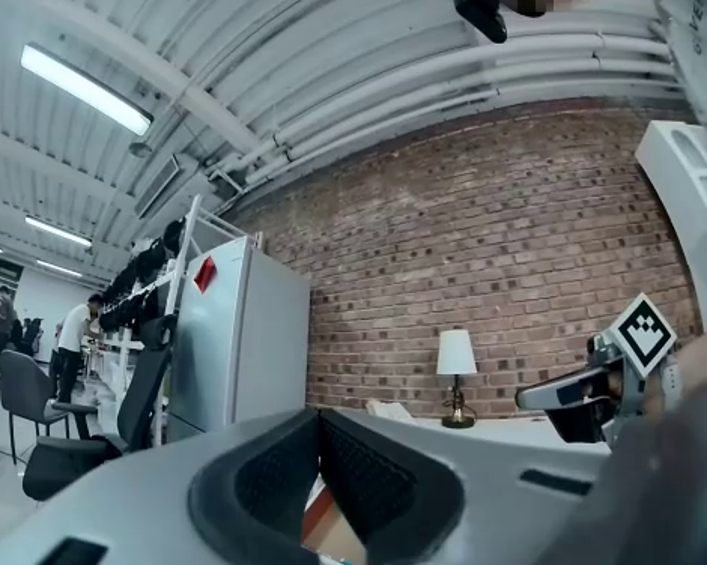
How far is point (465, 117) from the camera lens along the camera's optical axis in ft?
4.46

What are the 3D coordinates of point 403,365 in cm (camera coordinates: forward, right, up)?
(105.0, 24.9, -39.5)

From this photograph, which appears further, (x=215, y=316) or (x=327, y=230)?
(x=327, y=230)

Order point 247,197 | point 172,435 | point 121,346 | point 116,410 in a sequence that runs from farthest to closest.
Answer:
point 247,197, point 121,346, point 116,410, point 172,435

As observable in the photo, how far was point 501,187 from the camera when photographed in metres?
1.12

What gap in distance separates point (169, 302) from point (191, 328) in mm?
268

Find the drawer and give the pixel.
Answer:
(321, 516)

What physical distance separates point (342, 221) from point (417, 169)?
58.9cm

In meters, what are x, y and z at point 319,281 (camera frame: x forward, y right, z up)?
(1.409, -0.210, 0.006)

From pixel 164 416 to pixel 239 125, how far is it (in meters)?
2.16

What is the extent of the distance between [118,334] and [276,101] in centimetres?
243.9

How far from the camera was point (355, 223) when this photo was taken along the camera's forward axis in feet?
4.73

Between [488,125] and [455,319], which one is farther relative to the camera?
[488,125]

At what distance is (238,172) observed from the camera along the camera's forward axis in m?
1.74

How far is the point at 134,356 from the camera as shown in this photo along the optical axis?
4.285 feet

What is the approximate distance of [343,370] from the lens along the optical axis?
1.16 m

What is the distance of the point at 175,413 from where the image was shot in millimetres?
757

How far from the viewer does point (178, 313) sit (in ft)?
3.21
